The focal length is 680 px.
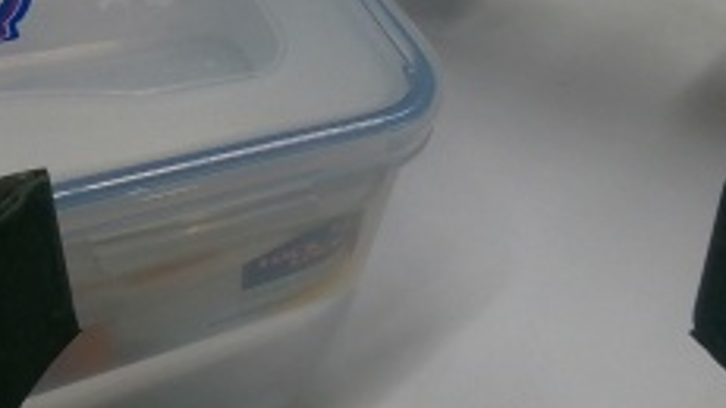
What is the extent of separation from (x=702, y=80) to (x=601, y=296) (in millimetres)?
124

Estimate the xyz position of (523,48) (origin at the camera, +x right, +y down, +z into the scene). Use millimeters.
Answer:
(60, -58, 260)

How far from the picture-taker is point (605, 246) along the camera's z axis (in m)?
0.203

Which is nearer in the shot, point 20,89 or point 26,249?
point 26,249

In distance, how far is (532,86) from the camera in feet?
0.807

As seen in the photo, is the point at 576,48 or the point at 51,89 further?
the point at 576,48

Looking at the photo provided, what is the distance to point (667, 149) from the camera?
237 mm

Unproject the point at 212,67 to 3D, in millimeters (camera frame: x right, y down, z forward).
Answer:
(-28, -25, 124)

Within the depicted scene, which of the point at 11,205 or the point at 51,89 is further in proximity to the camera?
the point at 51,89

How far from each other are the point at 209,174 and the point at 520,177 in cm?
12.7

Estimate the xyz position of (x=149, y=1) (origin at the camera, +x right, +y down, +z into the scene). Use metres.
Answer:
(-0.042, -0.039, 0.131)

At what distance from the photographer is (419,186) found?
205 mm

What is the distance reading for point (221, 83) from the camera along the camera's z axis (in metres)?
0.122

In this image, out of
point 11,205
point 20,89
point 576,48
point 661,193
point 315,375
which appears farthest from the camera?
point 576,48

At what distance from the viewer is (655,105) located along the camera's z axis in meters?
0.252

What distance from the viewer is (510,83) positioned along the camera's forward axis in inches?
9.66

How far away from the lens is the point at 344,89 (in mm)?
127

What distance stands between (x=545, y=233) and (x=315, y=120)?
0.344 feet

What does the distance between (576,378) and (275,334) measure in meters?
0.077

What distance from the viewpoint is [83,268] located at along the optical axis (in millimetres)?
115

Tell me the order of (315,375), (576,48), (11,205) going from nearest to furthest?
(11,205) → (315,375) → (576,48)

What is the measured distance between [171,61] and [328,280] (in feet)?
0.222
